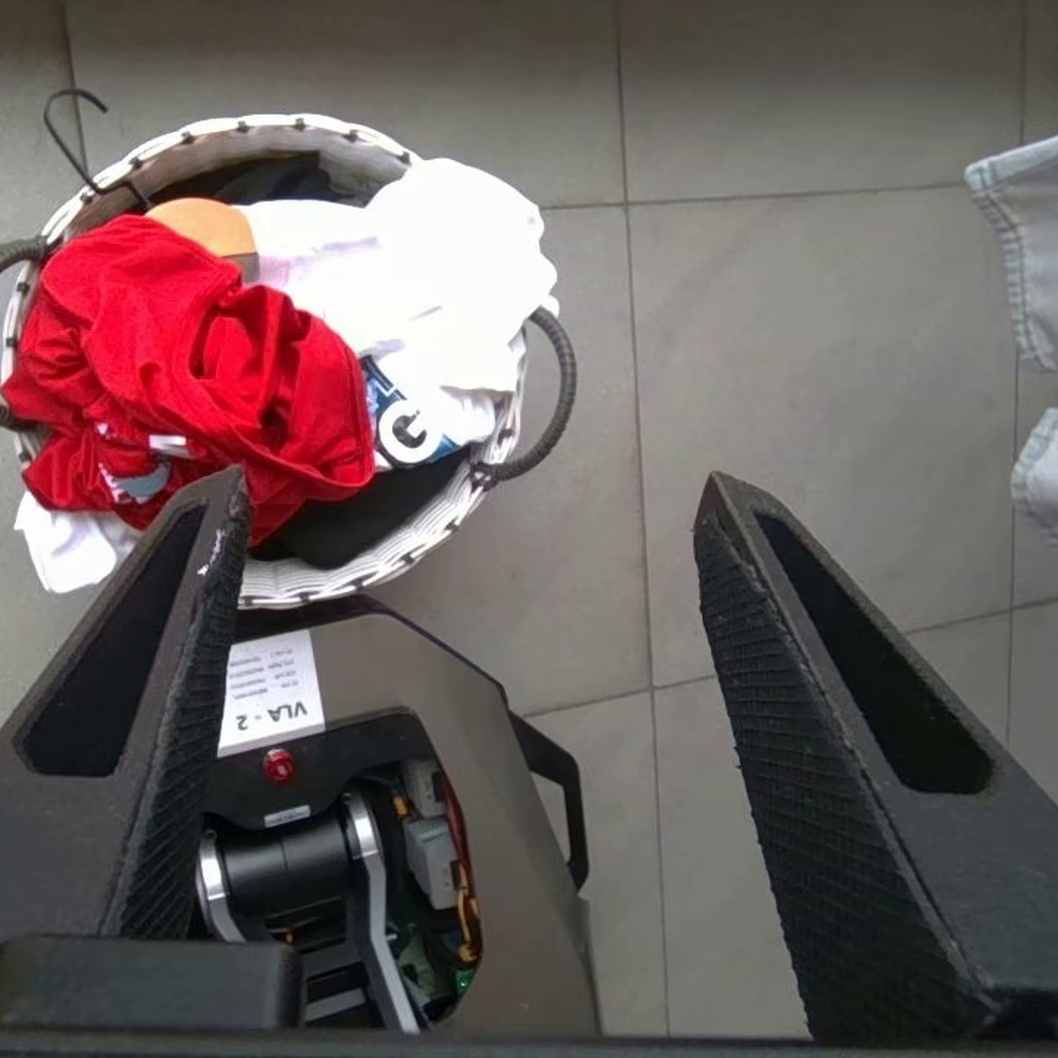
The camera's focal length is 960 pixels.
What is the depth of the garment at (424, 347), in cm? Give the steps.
Actual size ≈ 20.1 cm
Opposite edges: (384, 187), (450, 449)
Size in the image = √((450 - 384)² + (449 - 187)²) = 270 px
Depth = focal length · actual size / size in the image = 960 · 20.1 / 270 = 71.5 cm
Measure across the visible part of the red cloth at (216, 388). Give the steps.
Actual size ≈ 24.5 cm
Opposite edges: (20, 346), (369, 421)
Size in the image = √((369 - 20)² + (421 - 346)²) = 357 px
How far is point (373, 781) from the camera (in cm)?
100.2
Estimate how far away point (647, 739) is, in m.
1.311
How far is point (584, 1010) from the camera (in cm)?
103.0
